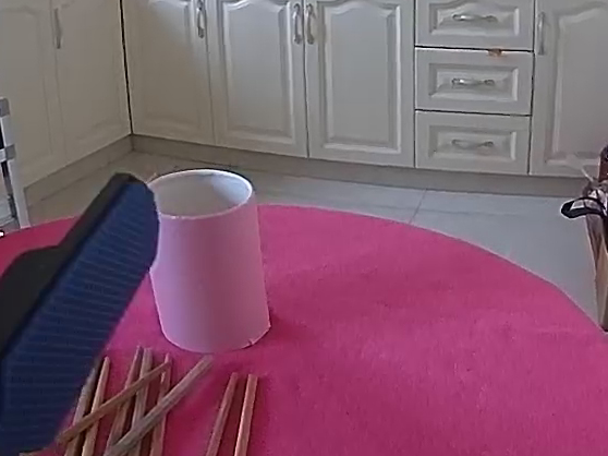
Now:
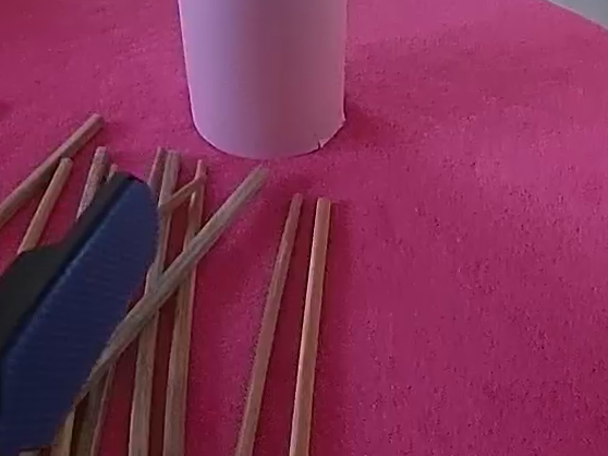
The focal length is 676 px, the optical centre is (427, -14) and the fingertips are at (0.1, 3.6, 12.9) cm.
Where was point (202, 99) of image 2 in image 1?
[165, 312]
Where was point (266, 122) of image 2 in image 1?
[210, 326]
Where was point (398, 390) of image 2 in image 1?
out of view
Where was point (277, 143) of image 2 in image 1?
[220, 341]
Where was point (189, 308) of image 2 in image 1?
[160, 438]
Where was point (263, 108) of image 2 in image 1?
[207, 316]
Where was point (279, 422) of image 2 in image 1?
out of view
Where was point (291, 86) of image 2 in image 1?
[227, 301]
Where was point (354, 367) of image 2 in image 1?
out of view
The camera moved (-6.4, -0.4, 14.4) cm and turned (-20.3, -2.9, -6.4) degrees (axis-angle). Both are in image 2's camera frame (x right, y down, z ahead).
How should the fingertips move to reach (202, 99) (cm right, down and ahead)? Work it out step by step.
Match in image 1: (165, 312)
Lens distortion: too large to triangulate
Depth ≈ 30.8 cm
Right of the camera ≈ -10.8 cm
Down from the camera ≈ 5.4 cm
Offset = (right, down, depth) − fingertips = (-10.8, 5.4, 30.8) − (0.1, 3.6, 12.9) = (-10.9, 1.8, 17.9) cm
Would the fingertips close on that exact spot? no
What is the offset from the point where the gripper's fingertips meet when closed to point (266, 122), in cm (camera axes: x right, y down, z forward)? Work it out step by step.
Match in image 1: (210, 326)
Lens distortion: too large to triangulate
Depth ≈ 30.4 cm
Right of the camera ≈ -7.5 cm
Down from the camera ≈ 6.3 cm
Offset = (right, down, depth) − fingertips = (-7.5, 6.3, 30.4) − (0.1, 3.6, 12.9) = (-7.6, 2.7, 17.5) cm
Would the fingertips close on that exact spot? no
